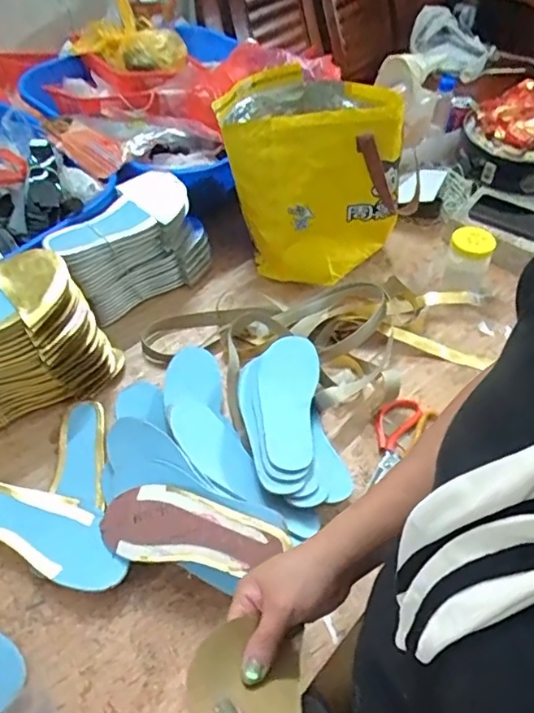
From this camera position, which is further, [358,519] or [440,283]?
[440,283]

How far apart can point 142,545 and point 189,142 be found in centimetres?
80.7

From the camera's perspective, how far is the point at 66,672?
0.609m

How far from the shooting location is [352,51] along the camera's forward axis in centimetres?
230.3

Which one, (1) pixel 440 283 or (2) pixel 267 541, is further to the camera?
(1) pixel 440 283

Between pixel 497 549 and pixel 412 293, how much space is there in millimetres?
800

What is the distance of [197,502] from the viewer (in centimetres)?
64.2

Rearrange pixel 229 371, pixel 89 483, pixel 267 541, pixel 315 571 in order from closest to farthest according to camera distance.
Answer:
pixel 315 571, pixel 267 541, pixel 89 483, pixel 229 371

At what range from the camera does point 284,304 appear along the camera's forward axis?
0.976m

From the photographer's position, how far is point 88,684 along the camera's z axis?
599 millimetres

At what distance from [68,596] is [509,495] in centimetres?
61.1

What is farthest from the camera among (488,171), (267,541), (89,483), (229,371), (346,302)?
(488,171)

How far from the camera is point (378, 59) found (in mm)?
2404

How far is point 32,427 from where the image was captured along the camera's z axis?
831 millimetres

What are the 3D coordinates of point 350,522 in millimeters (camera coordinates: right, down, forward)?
(69, 138, 462)

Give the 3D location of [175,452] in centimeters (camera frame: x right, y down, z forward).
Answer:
(-11.8, 12.3, 71.5)

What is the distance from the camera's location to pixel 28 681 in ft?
1.957

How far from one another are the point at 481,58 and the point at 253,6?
3.917 ft

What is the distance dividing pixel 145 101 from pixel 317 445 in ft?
2.748

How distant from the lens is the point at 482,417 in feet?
0.836

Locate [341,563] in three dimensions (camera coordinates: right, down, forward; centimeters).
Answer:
(5.9, 16.4, 44.1)

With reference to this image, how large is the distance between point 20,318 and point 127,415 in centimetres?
18.6

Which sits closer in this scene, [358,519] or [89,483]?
[358,519]
